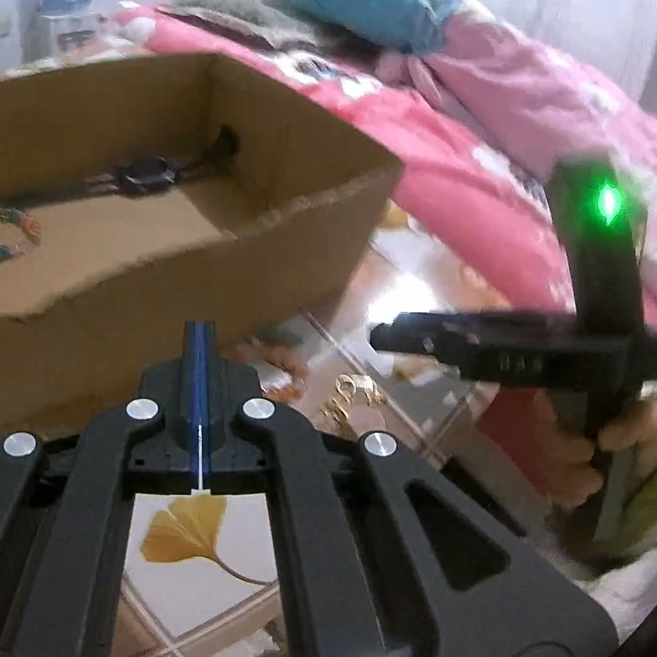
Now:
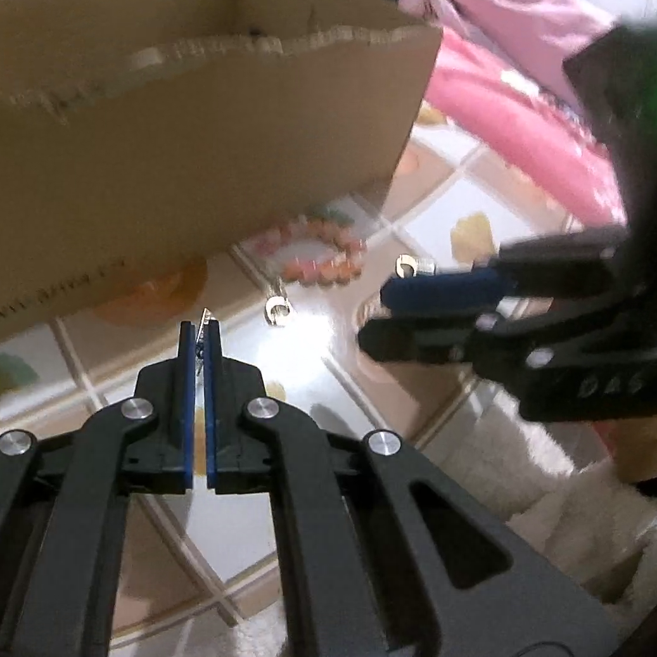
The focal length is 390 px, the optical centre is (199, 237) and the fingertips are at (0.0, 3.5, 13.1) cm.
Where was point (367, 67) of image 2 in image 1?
[320, 225]
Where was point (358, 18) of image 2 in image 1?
[326, 148]
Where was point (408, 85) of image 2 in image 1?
[364, 221]
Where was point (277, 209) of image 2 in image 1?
[230, 335]
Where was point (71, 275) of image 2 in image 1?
[50, 405]
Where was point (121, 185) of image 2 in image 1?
[89, 352]
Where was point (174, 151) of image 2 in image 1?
[134, 325]
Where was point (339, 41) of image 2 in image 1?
[296, 213]
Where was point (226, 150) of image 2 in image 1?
[181, 315]
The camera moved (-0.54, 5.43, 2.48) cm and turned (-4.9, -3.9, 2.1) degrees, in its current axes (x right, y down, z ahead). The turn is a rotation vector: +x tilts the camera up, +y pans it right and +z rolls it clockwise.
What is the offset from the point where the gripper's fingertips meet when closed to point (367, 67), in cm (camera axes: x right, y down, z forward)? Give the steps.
In image 1: (320, 225)
Lens distortion: too large to triangulate
Estimated depth ~ 15.9 cm
Right of the camera ~ 7.9 cm
Down from the camera ~ -8.0 cm
Offset = (right, down, depth) - fingertips = (7.9, -8.0, 15.9) - (0.0, 3.5, 13.1) = (7.9, -11.5, 2.8) cm
Between the fingers? no
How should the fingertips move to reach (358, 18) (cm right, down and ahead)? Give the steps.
In image 1: (326, 148)
Lens distortion: too large to triangulate
Estimated depth ~ 22.2 cm
Right of the camera ~ 11.0 cm
Down from the camera ~ -15.2 cm
Offset = (right, down, depth) - fingertips = (11.0, -15.2, 22.2) - (0.0, 3.5, 13.1) = (11.0, -18.7, 9.1) cm
Between the fingers? no
